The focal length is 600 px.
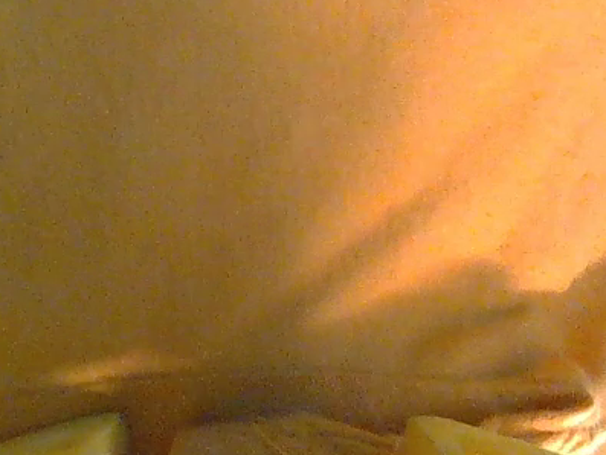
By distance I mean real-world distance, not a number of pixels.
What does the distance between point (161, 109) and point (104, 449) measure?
0.156 ft

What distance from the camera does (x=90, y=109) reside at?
0.248 feet

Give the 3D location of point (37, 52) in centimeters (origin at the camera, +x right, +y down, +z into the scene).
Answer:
(-3.2, -2.1, 7.0)

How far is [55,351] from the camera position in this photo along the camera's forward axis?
8.2 centimetres

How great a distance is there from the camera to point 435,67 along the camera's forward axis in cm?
10.7

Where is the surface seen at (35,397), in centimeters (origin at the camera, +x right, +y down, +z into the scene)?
(-3.8, 2.4, 8.2)

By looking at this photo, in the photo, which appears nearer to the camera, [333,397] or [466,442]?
[466,442]

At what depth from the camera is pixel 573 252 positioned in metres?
0.150

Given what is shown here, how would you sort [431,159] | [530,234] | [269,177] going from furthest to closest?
[530,234], [431,159], [269,177]

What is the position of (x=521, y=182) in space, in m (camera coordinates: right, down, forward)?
(0.047, -0.010, 0.131)

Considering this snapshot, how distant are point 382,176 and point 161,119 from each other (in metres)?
0.043

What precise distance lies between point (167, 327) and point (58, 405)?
1.9 cm

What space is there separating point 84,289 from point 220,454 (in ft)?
0.110

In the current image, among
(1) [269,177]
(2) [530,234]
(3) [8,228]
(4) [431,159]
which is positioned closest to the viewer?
(3) [8,228]

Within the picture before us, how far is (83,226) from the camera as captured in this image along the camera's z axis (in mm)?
79

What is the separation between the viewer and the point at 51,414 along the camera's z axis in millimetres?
83

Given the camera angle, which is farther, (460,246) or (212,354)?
(460,246)

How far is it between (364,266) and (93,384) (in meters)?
0.052

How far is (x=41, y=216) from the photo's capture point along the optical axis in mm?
75

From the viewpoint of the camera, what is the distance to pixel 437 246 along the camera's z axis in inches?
4.82

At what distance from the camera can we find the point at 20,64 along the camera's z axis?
0.228 feet

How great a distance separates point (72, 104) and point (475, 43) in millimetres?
74
